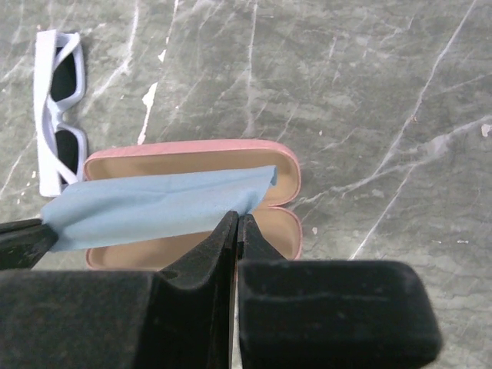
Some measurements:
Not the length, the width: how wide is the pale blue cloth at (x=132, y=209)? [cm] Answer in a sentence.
Edge to edge, the pale blue cloth at (x=132, y=209) spans 3.7 cm.

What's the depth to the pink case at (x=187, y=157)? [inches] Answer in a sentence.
From the lens, the pink case at (x=187, y=157) is about 8.0 in away.

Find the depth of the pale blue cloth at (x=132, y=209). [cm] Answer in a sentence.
The depth of the pale blue cloth at (x=132, y=209) is 17.5 cm.

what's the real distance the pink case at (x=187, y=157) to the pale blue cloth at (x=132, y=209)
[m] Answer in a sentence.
Measured point to point, the pink case at (x=187, y=157) and the pale blue cloth at (x=132, y=209) are 0.050 m apart.

